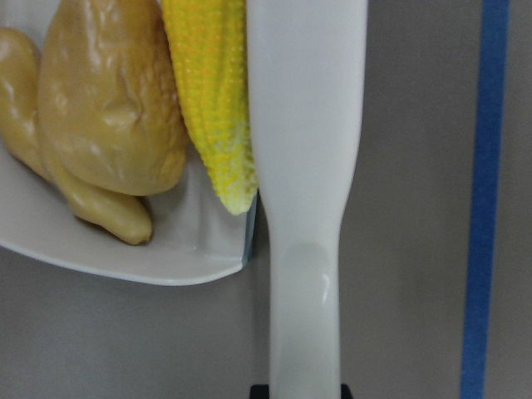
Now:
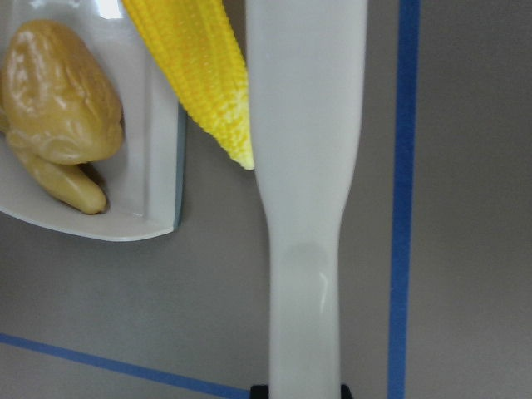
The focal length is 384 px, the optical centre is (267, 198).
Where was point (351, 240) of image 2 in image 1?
[408, 308]
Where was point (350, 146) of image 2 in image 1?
moved
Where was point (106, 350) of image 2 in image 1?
out of view
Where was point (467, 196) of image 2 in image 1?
out of view
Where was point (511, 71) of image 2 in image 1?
out of view
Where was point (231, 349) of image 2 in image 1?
out of view
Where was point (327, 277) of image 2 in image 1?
moved
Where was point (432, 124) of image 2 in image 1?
[520, 171]
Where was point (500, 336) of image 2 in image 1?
out of view
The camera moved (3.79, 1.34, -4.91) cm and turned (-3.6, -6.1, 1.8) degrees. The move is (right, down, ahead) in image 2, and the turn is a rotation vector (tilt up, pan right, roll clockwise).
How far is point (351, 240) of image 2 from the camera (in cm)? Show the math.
Match in image 1: (408, 308)
Lens distortion: small
Corrected for the turn = (408, 308) rotated by (3.6, 6.1, -1.8) degrees = (457, 282)
Parallax in x = 457 − 351 = 106 px
Pixels from centre = 457 − 267 = 190 px
Depth = (focal length × move right − pixels from centre × move ahead) ÷ parallax = (384 × 3.79 − 190 × (-4.91)) ÷ 106 = (1455.36 − (-932.9)) ÷ 106 = 2388.26 ÷ 106 = 22.5 cm
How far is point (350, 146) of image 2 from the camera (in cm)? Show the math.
Match in image 1: it moved, so can't triangulate
Depth ≈ 12.2 cm
